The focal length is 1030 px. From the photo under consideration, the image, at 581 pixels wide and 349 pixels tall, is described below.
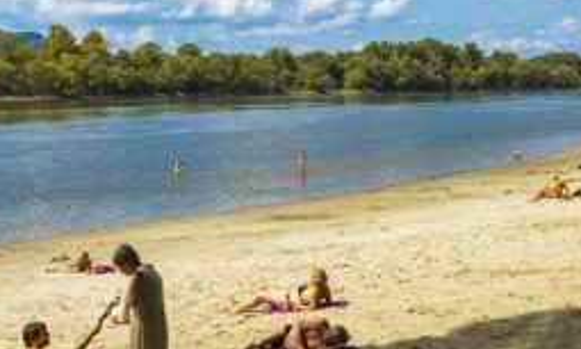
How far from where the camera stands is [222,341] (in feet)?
45.2

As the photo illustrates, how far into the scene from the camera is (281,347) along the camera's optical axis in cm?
1218

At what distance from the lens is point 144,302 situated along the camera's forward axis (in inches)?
401

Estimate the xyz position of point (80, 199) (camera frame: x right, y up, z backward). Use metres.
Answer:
(-9.01, -1.08, -43.53)

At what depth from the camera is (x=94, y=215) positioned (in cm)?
3863

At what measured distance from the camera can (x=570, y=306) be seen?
13679 millimetres

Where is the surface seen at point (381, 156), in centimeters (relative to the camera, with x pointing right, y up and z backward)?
(580, 118, -6655)

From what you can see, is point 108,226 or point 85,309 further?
point 108,226

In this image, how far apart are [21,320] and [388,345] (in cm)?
691

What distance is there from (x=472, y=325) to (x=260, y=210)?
24636 mm

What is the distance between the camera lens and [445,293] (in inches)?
622

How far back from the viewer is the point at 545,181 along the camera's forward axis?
41941 mm

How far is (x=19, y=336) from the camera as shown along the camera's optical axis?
1522 centimetres

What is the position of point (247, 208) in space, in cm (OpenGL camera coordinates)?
(-167, -130, -3903)

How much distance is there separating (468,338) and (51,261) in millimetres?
15550

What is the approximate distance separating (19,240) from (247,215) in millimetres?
8100

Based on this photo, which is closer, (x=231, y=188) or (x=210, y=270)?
(x=210, y=270)

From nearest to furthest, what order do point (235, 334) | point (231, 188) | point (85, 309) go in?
point (235, 334)
point (85, 309)
point (231, 188)

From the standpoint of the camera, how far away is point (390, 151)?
7037 cm

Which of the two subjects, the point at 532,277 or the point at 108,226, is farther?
the point at 108,226

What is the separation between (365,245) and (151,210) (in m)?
18.5

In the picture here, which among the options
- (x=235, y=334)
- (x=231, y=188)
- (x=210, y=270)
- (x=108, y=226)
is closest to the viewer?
(x=235, y=334)

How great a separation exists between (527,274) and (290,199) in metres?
25.8
